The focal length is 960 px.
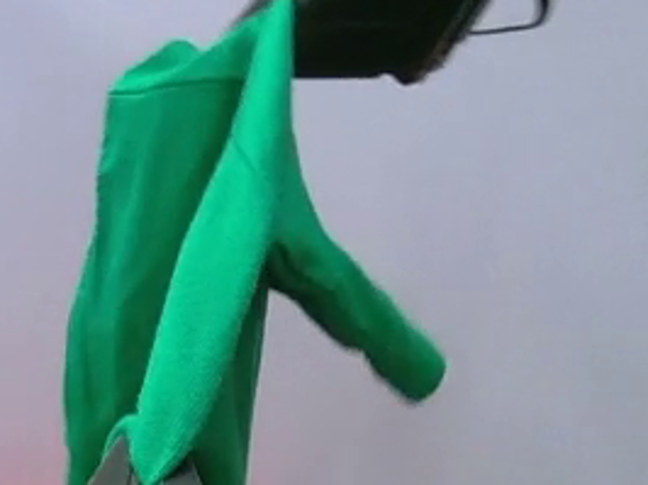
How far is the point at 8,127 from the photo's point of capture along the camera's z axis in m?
0.86

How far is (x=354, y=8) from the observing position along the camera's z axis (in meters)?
0.35

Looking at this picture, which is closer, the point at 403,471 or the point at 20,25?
the point at 20,25

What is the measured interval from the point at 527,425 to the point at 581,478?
7.5cm

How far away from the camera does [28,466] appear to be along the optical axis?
99.3cm

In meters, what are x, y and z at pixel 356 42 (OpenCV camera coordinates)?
(0.011, -0.073, 0.365)

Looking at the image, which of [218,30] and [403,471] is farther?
[403,471]

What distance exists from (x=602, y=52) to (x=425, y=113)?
0.457ft

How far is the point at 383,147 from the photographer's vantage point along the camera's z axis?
2.712ft

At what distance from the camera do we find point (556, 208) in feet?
2.72

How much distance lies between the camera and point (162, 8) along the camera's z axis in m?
0.81

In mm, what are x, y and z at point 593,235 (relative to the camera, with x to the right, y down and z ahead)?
(221, -4, 834)

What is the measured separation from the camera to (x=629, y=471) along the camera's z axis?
0.91 m

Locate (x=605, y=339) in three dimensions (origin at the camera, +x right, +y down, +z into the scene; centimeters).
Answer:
(24.2, 8.7, 86.6)

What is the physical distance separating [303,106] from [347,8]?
47.2 cm

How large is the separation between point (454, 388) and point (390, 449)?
9.1 centimetres

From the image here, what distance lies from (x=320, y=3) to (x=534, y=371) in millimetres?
605

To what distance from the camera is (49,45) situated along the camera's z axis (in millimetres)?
830

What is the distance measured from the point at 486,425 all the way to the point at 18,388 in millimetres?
472

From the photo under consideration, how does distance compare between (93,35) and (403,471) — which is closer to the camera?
(93,35)

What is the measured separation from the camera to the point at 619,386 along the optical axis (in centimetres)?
88.0
